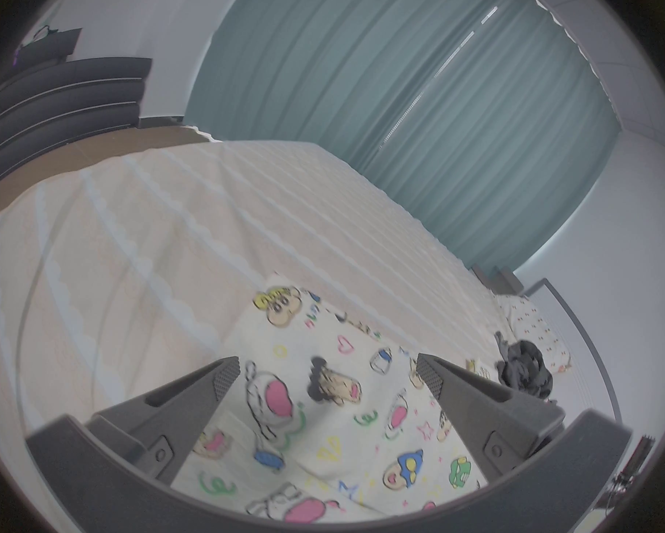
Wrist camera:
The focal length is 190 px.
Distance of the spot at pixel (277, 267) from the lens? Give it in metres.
0.218 metres

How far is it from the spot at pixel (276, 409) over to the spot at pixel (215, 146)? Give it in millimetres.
496 millimetres

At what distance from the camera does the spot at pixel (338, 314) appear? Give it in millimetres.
217 millimetres

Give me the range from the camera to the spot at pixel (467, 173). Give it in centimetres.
106.7 centimetres

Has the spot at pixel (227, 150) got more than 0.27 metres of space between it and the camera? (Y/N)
Y

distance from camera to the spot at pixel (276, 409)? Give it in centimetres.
11.5 centimetres

